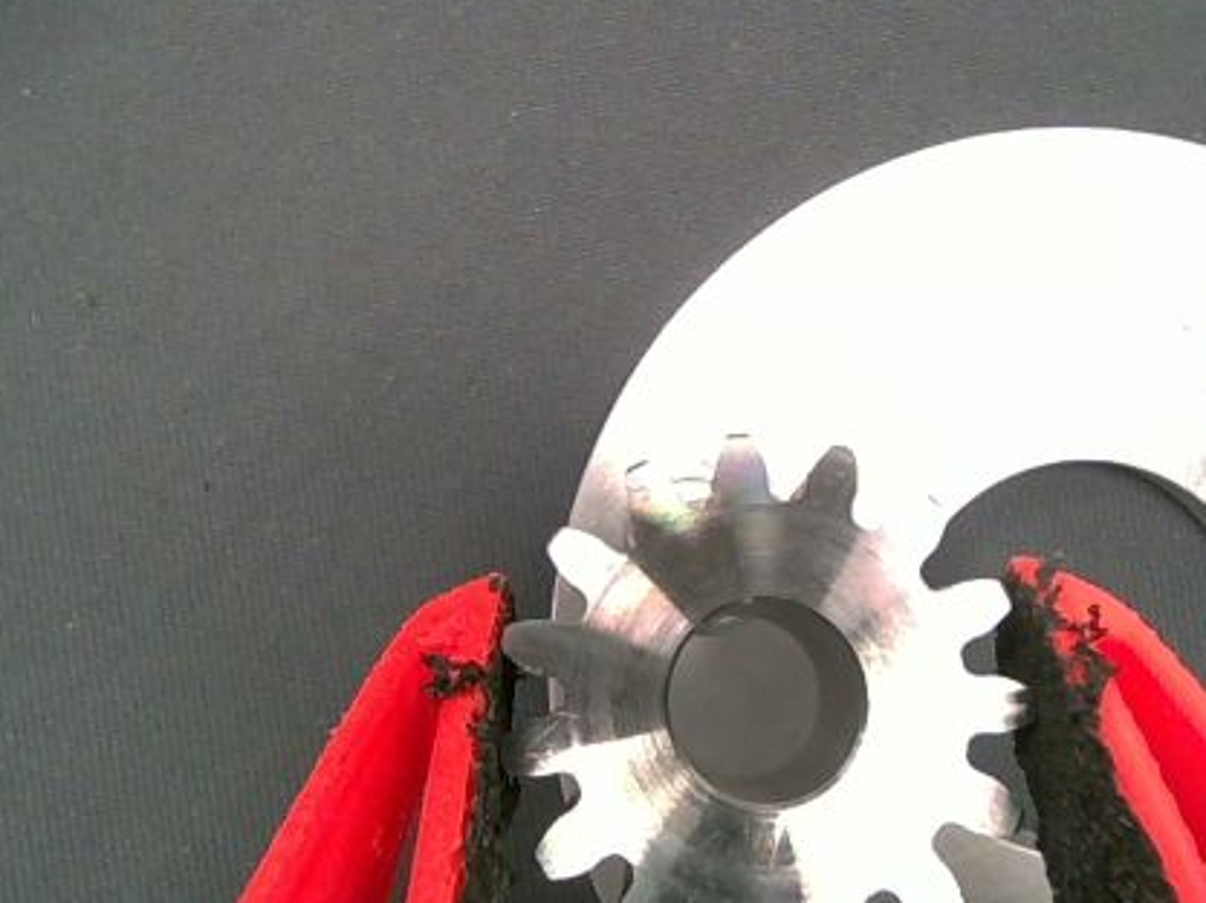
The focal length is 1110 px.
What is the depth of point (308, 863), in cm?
6.7
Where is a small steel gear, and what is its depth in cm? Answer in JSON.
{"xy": [782, 843], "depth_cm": 8.0}
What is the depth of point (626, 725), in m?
0.083
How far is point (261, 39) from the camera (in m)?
0.150
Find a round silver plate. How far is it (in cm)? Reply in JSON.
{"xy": [1007, 302], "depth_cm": 14.7}
